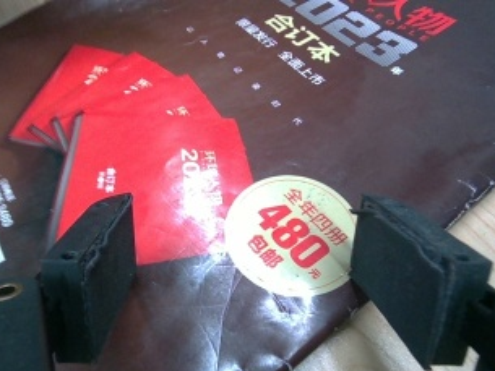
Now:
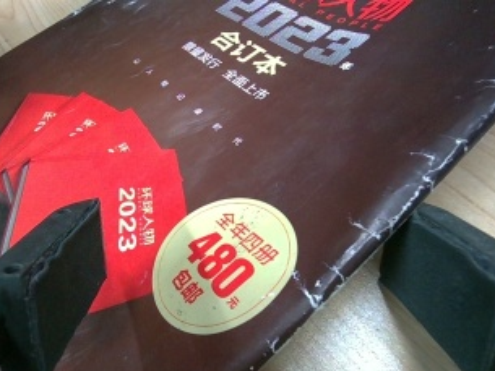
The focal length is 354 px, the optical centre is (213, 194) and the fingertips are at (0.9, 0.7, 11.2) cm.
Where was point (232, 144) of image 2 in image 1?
[293, 124]
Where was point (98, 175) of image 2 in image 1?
[158, 134]
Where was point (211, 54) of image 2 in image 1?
[266, 33]
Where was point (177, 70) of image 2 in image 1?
[233, 44]
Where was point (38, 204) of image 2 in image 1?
[95, 156]
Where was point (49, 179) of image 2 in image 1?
[105, 132]
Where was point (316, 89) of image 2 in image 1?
[369, 86]
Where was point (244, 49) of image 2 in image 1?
[298, 33]
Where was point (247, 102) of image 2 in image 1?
[304, 85]
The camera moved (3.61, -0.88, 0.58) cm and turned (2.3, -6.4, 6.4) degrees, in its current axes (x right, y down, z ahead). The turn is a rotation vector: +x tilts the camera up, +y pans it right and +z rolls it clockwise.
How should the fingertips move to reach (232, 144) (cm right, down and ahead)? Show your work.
Same point in image 1: (293, 124)
Lens distortion: small
With the camera's turn undone = (293, 124) rotated by (-2.3, 6.4, -6.4) degrees = (327, 126)
Disparity in x = 327 - 232 = 95 px
Pixels from centre = 327 - 213 = 114 px
Depth = (focal length * move right - pixels from centre * move ahead) / disparity = (354 * 3.61 - 114 * 0.58) / 95 = (1277.94 - 66.12) / 95 = 1211.82 / 95 = 12.8 cm
Right of the camera = (x - centre x) * depth / focal length = (232 - 213) * 12.8 / 354 = 0.7 cm
Down from the camera = (y - centre y) * depth / focal length = (144 - 194) * 12.8 / 354 = -1.8 cm
Offset = (right, down, depth) - fingertips = (0.7, -1.8, 12.8) - (0.9, 0.7, 11.2) = (-0.2, -2.5, 1.6) cm
Is that point where the fingertips would close? no
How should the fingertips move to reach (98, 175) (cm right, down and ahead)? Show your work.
Same point in image 1: (158, 134)
Lens distortion: small
With the camera's turn undone = (158, 134) rotated by (-2.3, 6.4, -6.4) degrees = (193, 153)
Disparity in x = 193 - 98 = 95 px
Pixels from centre = 193 - 213 = -20 px
Depth = (focal length * move right - pixels from centre * move ahead) / disparity = (354 * 3.61 - (-20) * 0.58) / 95 = (1277.94 - (-11.6)) / 95 = 1289.54 / 95 = 13.6 cm
Right of the camera = (x - centre x) * depth / focal length = (98 - 213) * 13.6 / 354 = -4.4 cm
Down from the camera = (y - centre y) * depth / focal length = (175 - 194) * 13.6 / 354 = -0.7 cm
Offset = (right, down, depth) - fingertips = (-4.4, -0.7, 13.6) - (0.9, 0.7, 11.2) = (-5.3, -1.4, 2.4) cm
Is that point where the fingertips would close? no
